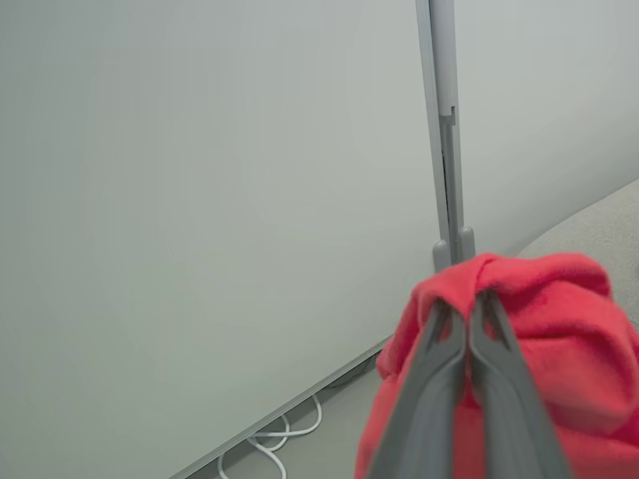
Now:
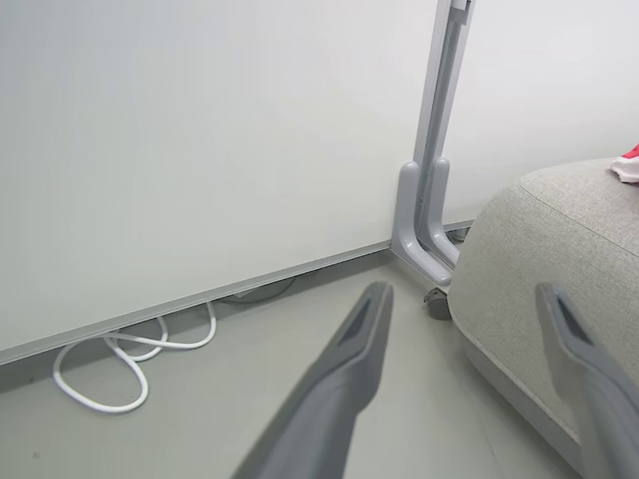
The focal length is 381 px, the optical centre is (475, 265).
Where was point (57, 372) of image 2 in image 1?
[221, 471]
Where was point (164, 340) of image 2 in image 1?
[288, 430]
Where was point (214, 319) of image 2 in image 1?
[319, 405]
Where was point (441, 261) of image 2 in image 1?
hidden
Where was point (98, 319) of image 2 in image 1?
[241, 429]
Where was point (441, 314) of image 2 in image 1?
hidden
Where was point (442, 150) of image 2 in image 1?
[464, 221]
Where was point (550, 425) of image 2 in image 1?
hidden
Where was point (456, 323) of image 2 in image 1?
hidden
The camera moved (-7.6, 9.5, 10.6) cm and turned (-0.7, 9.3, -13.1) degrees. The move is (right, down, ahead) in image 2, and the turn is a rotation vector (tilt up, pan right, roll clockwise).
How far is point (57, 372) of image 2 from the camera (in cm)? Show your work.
Same point in image 1: (221, 471)
Lens distortion: too large to triangulate
Estimated depth ≈ 46.5 cm
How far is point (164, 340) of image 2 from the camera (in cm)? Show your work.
Same point in image 1: (288, 430)
Lens distortion: too large to triangulate
Estimated depth ≈ 54.2 cm
